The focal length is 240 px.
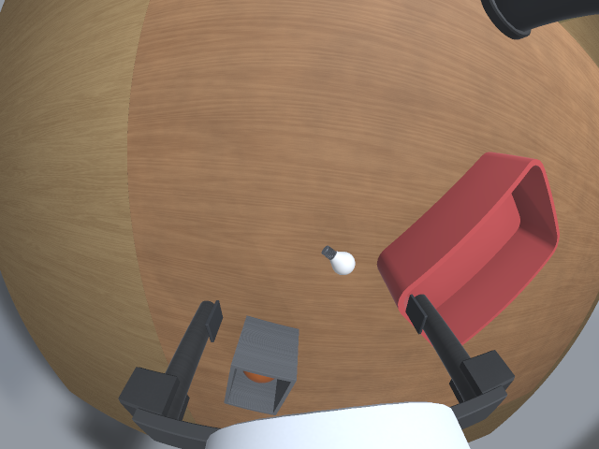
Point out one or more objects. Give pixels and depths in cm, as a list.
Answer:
- bulb (340, 260): 24.8 cm
- bin (486, 253): 26.2 cm

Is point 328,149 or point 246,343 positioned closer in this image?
point 328,149

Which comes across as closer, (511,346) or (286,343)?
(286,343)

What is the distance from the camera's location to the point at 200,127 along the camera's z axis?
0.745ft

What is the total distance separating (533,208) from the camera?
199mm

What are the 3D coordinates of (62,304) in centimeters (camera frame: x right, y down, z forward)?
(-233.1, 78.6, 143.0)

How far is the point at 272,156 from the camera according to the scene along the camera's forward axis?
236 mm

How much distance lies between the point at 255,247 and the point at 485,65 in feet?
1.21

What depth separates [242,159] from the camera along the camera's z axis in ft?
0.78

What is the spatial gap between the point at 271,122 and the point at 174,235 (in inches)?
6.98

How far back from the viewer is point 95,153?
38.80 inches

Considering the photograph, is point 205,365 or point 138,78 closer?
point 138,78

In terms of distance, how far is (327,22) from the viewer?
0.19 meters

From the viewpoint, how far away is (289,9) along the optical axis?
0.18 metres

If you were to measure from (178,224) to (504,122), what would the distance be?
0.43 meters

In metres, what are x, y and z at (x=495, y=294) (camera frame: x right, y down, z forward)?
(0.249, 0.088, 0.224)

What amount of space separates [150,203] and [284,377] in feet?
0.85

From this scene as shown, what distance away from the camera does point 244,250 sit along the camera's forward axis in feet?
0.89
